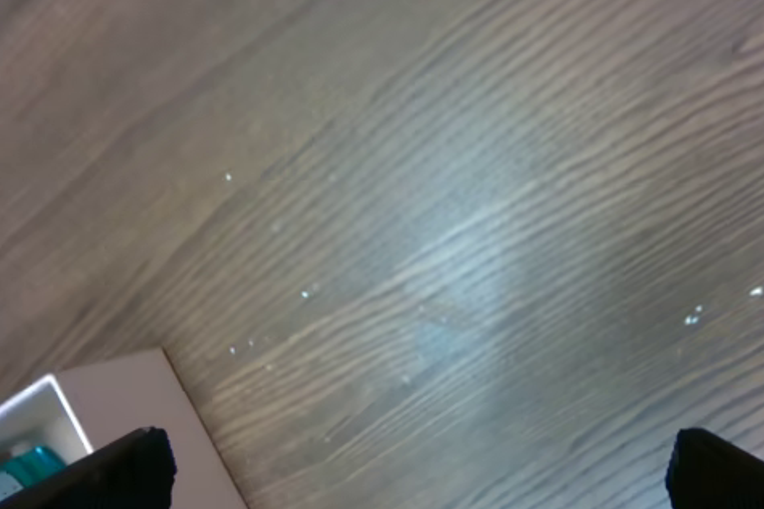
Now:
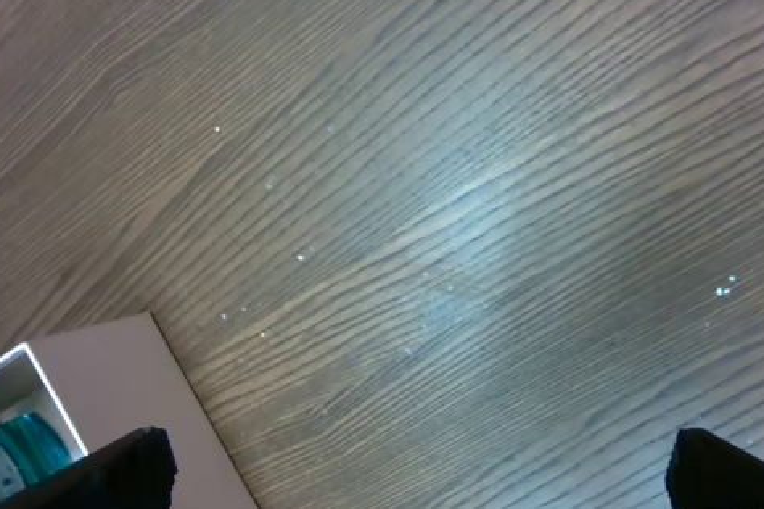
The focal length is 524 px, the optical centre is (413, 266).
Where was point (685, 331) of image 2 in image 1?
[659, 357]
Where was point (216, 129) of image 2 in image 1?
[228, 178]
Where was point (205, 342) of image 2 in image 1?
[213, 374]
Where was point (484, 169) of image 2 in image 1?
[473, 212]
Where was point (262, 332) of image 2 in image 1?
[268, 364]
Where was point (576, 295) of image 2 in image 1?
[559, 326]
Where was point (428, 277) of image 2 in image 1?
[424, 311]
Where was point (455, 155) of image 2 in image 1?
[447, 200]
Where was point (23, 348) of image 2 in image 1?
[48, 380]
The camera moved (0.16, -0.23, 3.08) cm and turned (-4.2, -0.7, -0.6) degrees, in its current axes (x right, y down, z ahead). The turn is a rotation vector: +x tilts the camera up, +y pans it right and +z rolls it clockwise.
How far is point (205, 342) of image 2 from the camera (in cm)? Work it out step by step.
Same point in image 1: (213, 374)
Lens distortion: small
With the camera's turn undone = (213, 374) rotated by (4.2, 0.7, 0.6) degrees = (222, 332)
Parallax in x = 222 - 205 = 17 px
Pixels from centre = 222 - 413 = -191 px
Depth = (focal length * move right - pixels from centre * move ahead) / parallax = (524 * 0.16 - (-191) * 3.08) / 17 = (83.84 - (-588.28)) / 17 = 672.12 / 17 = 39.5 cm
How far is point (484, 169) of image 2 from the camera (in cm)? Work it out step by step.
Same point in image 1: (473, 212)
Lens distortion: small
With the camera's turn undone = (473, 212) rotated by (4.2, 0.7, 0.6) degrees = (481, 173)
Parallax in y = 173 - 169 = 4 px, too small to triangulate
Estimated depth ~ 33.1 cm
